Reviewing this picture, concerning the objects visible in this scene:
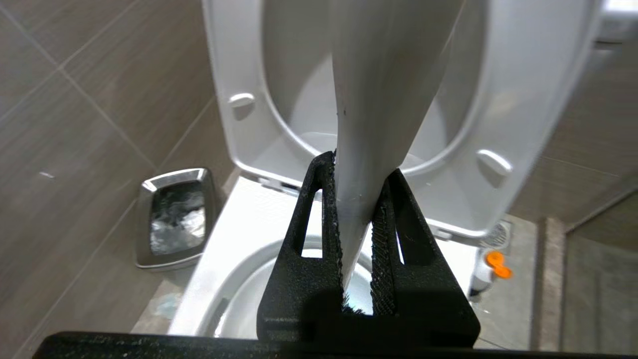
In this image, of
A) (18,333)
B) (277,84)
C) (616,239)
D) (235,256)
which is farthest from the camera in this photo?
(616,239)

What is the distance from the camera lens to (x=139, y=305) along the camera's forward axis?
0.891 m

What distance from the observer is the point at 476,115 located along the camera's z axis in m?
0.312

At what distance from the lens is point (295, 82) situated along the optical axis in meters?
0.386

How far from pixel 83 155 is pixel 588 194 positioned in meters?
1.102

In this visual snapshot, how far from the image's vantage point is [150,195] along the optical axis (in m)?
0.745

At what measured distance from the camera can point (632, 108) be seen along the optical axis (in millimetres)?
560

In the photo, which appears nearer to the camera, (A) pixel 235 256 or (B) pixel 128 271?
(A) pixel 235 256

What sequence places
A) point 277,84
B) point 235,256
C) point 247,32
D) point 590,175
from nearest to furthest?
point 247,32 → point 277,84 → point 235,256 → point 590,175

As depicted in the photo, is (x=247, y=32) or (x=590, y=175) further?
(x=590, y=175)

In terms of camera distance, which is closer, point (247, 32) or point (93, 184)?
point (247, 32)

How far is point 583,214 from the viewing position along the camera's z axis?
781 mm

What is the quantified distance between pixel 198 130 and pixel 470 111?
0.763 meters

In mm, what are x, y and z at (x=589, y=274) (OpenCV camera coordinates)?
(709, 239, 829)

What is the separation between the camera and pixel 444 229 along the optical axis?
46.1 cm

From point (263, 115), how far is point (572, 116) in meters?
0.599

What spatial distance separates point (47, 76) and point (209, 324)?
48.1 cm

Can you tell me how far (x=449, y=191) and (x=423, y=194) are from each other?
0.110ft

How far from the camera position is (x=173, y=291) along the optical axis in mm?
945

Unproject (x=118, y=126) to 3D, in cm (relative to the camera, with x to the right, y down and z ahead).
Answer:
(-41.8, -11.7, 66.6)

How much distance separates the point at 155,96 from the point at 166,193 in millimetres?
226

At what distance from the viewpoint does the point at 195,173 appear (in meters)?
0.764

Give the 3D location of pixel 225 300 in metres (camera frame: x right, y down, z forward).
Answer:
(-0.151, 0.191, 0.521)
